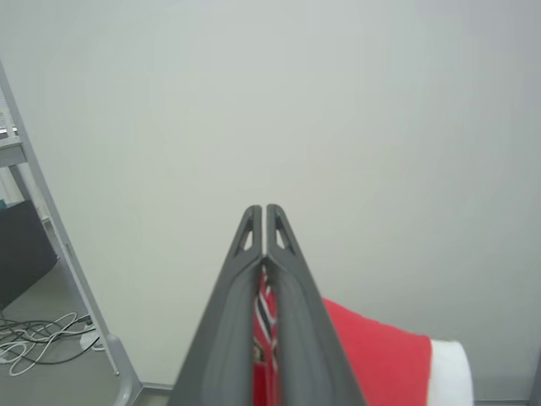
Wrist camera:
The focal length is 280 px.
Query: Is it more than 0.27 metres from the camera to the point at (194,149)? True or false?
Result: true
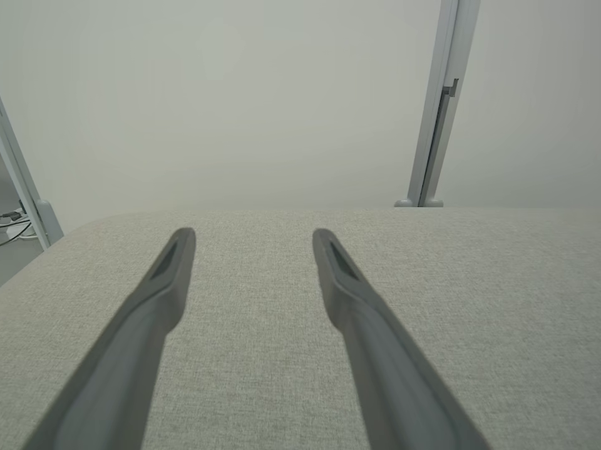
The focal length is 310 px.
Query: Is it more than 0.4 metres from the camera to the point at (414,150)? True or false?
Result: true
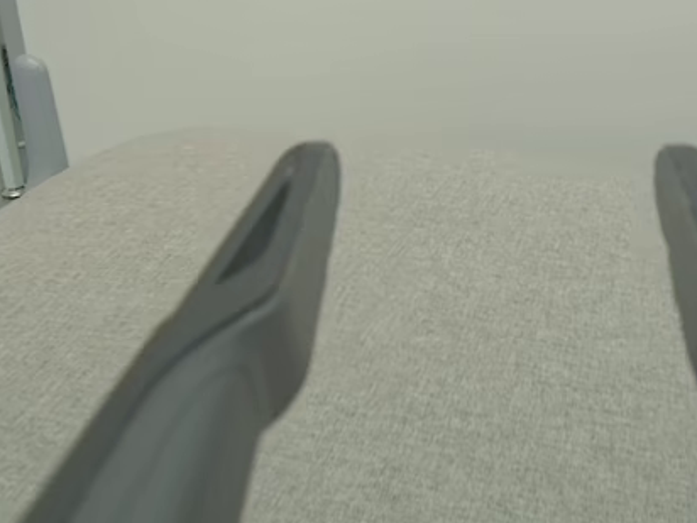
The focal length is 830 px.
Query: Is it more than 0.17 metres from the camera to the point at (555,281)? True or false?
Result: true
